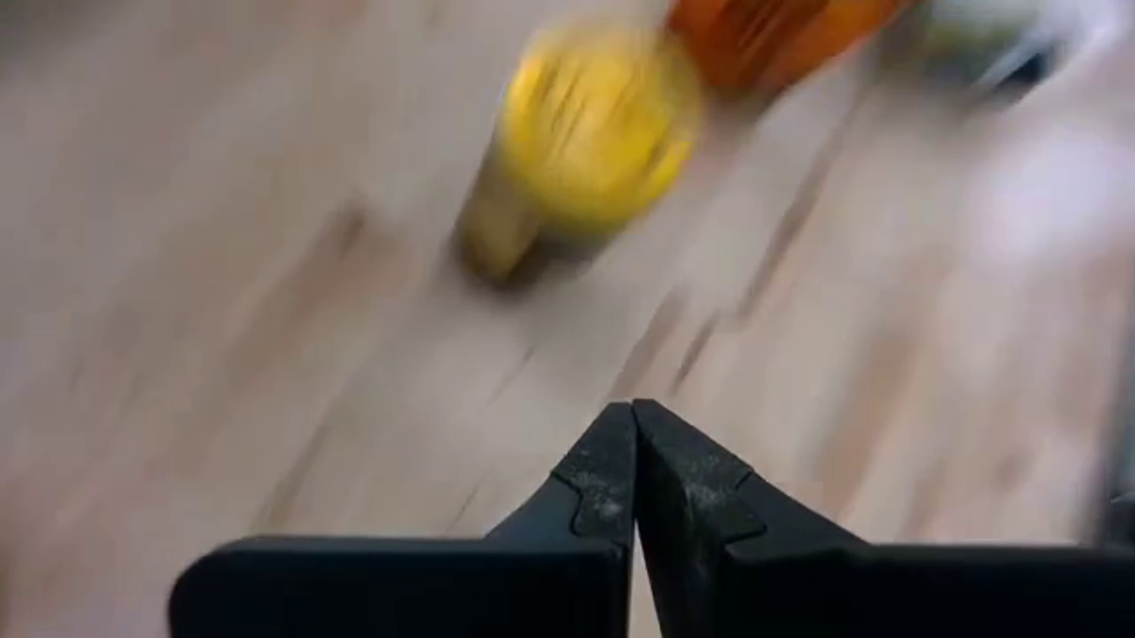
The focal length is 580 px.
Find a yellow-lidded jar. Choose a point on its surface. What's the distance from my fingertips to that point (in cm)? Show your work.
Where the fingertips would meet: at (624, 425), depth ≈ 11.0 cm
Yellow-lidded jar: at (596, 123), depth ≈ 14.0 cm
Forward = object depth - fingertip depth = 14.0 - 11.0 = 3.0 cm
Right of the fingertips ≈ -0.4 cm
Down from the fingertips ≈ -6.8 cm
Straight-line distance = √(forward² + right² + down²) = √(3.0² + (-0.4)² + (-6.8)²) = 7.4 cm
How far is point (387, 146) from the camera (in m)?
0.23
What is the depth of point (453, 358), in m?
0.23
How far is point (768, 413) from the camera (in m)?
0.27
